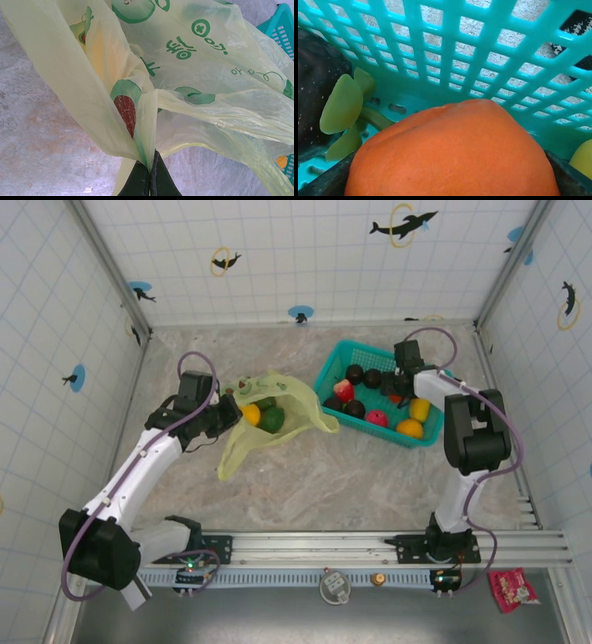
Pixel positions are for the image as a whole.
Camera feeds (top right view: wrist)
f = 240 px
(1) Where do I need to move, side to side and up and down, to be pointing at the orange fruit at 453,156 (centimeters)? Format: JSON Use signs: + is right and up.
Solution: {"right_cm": 0.0, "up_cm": 2.4}
